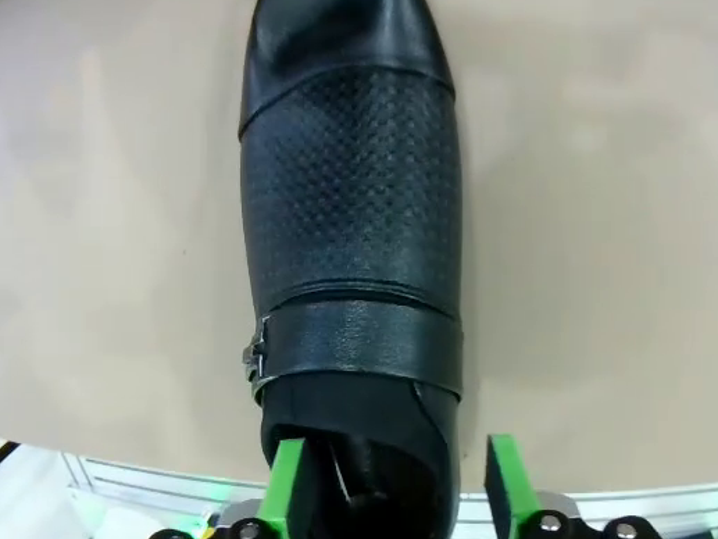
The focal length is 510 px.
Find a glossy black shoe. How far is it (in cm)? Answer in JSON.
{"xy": [350, 149], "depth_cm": 15.3}
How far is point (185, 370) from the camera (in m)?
0.270
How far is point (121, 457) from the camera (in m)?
0.317
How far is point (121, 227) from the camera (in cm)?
23.7
